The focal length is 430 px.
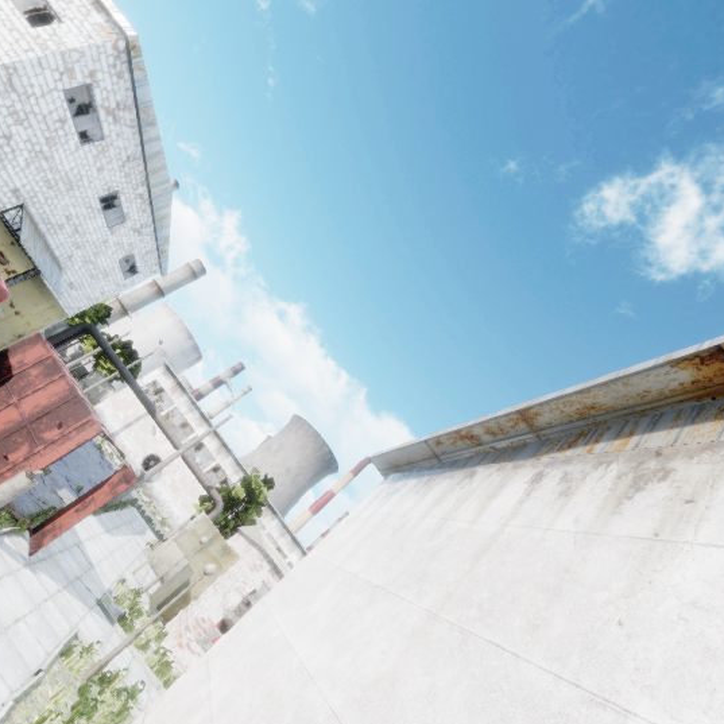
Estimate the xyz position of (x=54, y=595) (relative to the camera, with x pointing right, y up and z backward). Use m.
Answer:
(-8.16, -6.14, -11.42)

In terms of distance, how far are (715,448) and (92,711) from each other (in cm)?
1208

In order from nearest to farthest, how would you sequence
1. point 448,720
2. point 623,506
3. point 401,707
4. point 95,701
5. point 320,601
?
point 448,720 → point 401,707 → point 623,506 → point 320,601 → point 95,701

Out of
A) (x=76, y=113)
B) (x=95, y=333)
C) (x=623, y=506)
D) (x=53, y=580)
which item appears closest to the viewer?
(x=623, y=506)

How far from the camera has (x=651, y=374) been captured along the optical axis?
204 inches

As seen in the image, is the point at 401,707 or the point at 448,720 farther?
the point at 401,707

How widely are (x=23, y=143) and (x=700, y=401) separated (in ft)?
71.8

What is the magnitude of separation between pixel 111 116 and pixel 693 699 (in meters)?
22.9

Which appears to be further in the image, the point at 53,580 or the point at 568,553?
the point at 53,580

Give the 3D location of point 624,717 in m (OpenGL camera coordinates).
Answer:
(1.58, -2.15, -2.76)

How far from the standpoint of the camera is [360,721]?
4220 mm

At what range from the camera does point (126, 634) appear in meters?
14.0

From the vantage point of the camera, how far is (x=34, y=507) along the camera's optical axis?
14.2 m

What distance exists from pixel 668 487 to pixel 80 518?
13539mm

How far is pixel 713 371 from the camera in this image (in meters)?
4.72

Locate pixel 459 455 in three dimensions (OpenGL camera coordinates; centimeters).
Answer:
(190, -182, -868)

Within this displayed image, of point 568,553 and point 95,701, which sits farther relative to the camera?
point 95,701

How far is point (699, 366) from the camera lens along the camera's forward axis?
15.7 ft

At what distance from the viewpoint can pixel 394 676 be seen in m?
4.46

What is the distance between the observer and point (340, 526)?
1015cm

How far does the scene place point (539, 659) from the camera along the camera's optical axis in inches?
138

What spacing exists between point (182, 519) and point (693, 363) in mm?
51542

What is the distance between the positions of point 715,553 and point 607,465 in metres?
1.89
